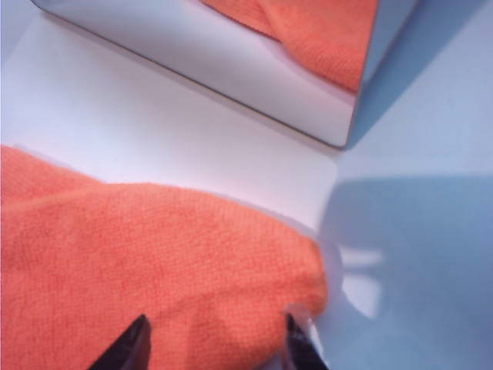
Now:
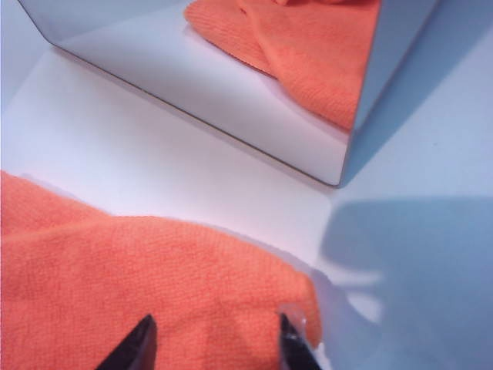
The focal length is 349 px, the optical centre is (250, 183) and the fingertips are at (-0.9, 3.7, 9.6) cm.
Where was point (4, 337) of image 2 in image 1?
[2, 307]
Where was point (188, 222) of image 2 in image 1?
[186, 188]
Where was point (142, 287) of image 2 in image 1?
[141, 255]
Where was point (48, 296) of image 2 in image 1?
[44, 266]
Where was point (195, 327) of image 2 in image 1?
[196, 293]
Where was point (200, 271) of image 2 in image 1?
[200, 237]
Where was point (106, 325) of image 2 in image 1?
[105, 294]
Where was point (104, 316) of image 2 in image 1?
[102, 285]
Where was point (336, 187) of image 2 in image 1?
[342, 149]
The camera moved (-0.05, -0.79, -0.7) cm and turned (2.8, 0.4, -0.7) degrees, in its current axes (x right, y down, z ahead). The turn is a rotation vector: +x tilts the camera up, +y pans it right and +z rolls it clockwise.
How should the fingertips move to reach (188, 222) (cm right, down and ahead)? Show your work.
Same point in image 1: (186, 188)
Lens distortion: small
Without the rotation = (186, 188) rotated by (-2.8, -0.4, 0.7) degrees = (183, 204)
Parallax in y = 204 - 222 = -18 px
Pixels from centre = 204 - 183 = 21 px
Depth = (focal length * move down - pixels from centre * move ahead) / parallax = (349 * (-0.79) - 21 * (-0.7)) / (-18) = (-275.71 - (-14.7)) / (-18) = -261.01 / (-18) = 14.5 cm
Right of the camera = (x - centre x) * depth / focal length = (188 - 250) * 14.5 / 349 = -2.6 cm
Down from the camera = (y - centre y) * depth / focal length = (222 - 183) * 14.5 / 349 = 1.6 cm
From the fingertips = (right, down, depth) - fingertips = (-2.6, 1.6, 14.5) - (-0.9, 3.7, 9.6) = (-1.7, -2.1, 4.9) cm
Between the fingers? no
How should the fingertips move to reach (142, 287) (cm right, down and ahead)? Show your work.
Same point in image 1: (141, 255)
Lens distortion: small
Without the rotation = (141, 255) rotated by (-2.8, -0.4, 0.7) degrees = (136, 272)
Parallax in y = 272 - 287 = -15 px
Pixels from centre = 272 - 183 = 89 px
Depth = (focal length * move down - pixels from centre * move ahead) / parallax = (349 * (-0.79) - 89 * (-0.7)) / (-15) = (-275.71 - (-62.3)) / (-15) = -213.41 / (-15) = 14.2 cm
Right of the camera = (x - centre x) * depth / focal length = (142 - 250) * 14.2 / 349 = -4.4 cm
Down from the camera = (y - centre y) * depth / focal length = (287 - 183) * 14.2 / 349 = 4.2 cm
From the fingertips = (right, down, depth) - fingertips = (-4.4, 4.2, 14.2) - (-0.9, 3.7, 9.6) = (-3.5, 0.5, 4.6) cm
Between the fingers? no
